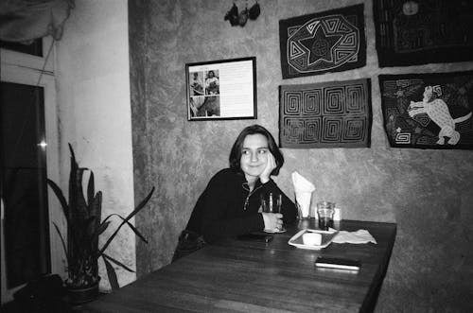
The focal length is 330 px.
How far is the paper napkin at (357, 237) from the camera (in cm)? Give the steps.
Edge pixels: (331, 241), (376, 241)
Real span ~ 24.8 cm
Span in the image = 376 - 331 = 45 px
Depth = focal length * real span / span in the image = 330 * 24.8 / 45 = 181.9 cm
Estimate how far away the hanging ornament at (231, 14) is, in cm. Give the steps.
Edge pixels: (233, 2), (233, 26)
Real span ~ 20.7 cm
Span in the image = 26 - 2 = 24 px
Depth = focal length * real span / span in the image = 330 * 20.7 / 24 = 284.6 cm
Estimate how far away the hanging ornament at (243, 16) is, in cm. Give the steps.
Edge pixels: (244, 8), (243, 26)
Real span ~ 15.4 cm
Span in the image = sqrt((244 - 243)**2 + (26 - 8)**2) = 18 px
Depth = focal length * real span / span in the image = 330 * 15.4 / 18 = 282.3 cm
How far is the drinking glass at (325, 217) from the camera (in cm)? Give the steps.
Edge pixels: (325, 201), (324, 230)
Real span ~ 17.9 cm
Span in the image = sqrt((325 - 324)**2 + (230 - 201)**2) = 29 px
Depth = focal length * real span / span in the image = 330 * 17.9 / 29 = 203.7 cm
